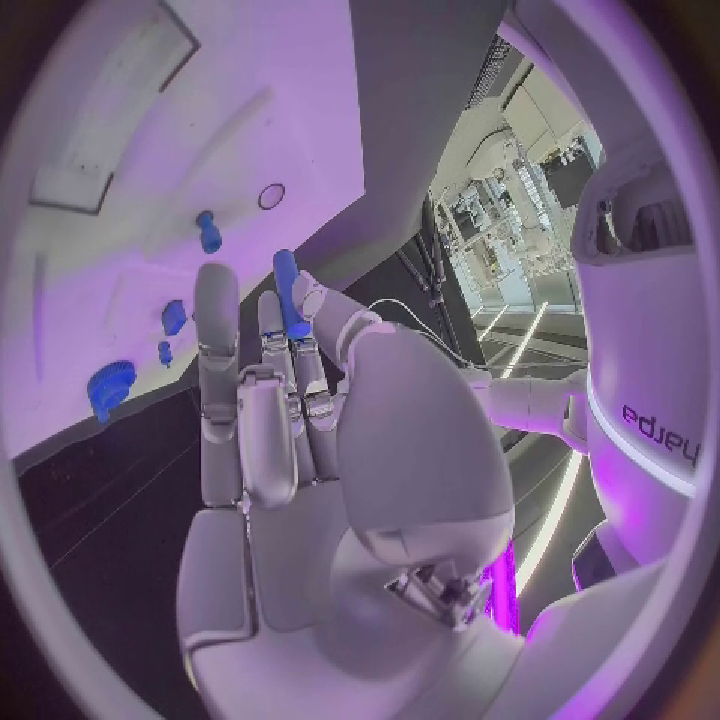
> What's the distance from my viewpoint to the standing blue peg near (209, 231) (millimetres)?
It's 98 mm away.
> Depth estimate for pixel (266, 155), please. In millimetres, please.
It's roughly 96 mm from the lens.
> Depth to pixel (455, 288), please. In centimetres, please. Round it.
Somewhere near 122 cm.
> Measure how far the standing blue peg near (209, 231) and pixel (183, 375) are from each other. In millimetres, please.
Close to 326 mm.
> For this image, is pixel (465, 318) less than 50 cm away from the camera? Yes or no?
No
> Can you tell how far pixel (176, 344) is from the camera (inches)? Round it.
Pixel (176, 344) sits about 8 in away.
